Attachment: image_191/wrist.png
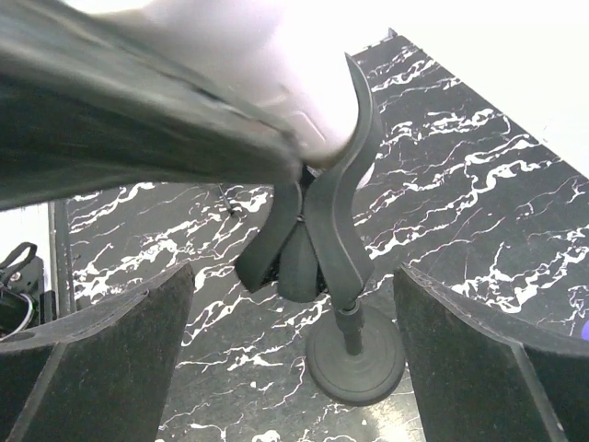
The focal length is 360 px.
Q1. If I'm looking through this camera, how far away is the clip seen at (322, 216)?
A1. 130 mm.

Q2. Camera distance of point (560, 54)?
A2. 450 mm.

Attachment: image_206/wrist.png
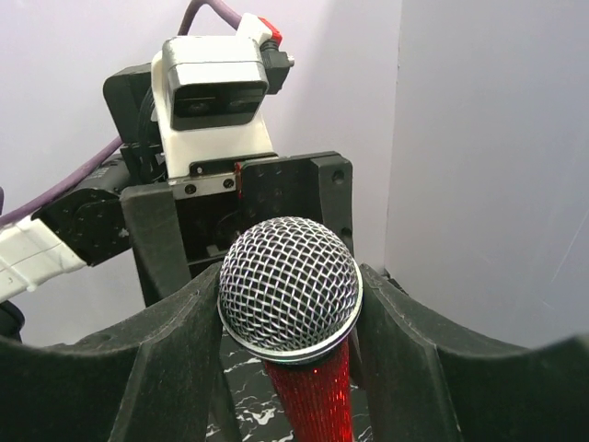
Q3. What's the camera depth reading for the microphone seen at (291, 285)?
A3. 108 mm.

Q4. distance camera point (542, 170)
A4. 491 mm.

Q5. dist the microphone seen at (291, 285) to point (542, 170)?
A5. 521 mm.

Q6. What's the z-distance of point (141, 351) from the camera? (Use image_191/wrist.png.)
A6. 101 mm.

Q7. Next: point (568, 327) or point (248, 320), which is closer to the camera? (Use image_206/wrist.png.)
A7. Point (248, 320).

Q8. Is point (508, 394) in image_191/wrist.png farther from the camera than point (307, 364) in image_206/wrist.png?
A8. No.

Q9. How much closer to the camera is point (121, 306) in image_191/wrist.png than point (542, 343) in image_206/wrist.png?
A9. 455 mm.

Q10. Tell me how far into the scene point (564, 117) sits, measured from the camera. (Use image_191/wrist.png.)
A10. 478 mm.

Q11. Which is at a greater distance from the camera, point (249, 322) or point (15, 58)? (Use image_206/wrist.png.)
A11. Point (15, 58).

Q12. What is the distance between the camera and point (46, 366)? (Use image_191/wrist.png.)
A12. 62 mm.

